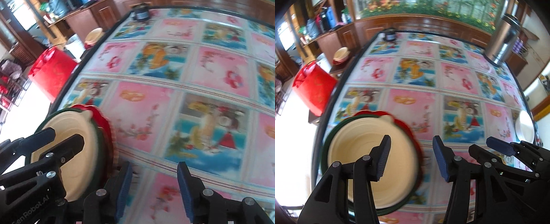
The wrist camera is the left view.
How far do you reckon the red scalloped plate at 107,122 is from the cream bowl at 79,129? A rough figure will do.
About 4 cm, straight-line.
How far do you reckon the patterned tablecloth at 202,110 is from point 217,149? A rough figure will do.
About 7 cm, straight-line.
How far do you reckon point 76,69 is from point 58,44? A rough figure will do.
About 200 cm, straight-line.
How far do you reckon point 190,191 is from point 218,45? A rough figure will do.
About 35 cm, straight-line.
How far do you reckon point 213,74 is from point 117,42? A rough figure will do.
About 30 cm, straight-line.
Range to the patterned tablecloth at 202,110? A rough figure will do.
I'd estimate 22 cm.
